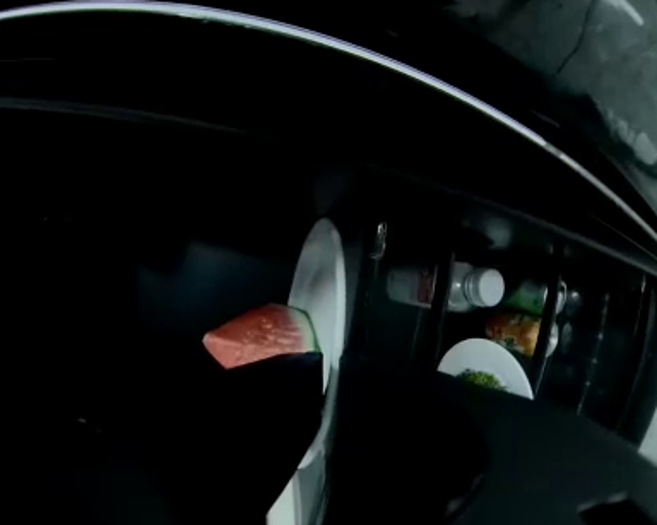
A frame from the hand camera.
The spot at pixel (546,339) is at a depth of 0.20 metres.
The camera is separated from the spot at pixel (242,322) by 0.17 metres.
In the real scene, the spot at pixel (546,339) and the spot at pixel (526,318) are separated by 0.19 metres, point to point.
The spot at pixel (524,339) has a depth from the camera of 0.34 metres.
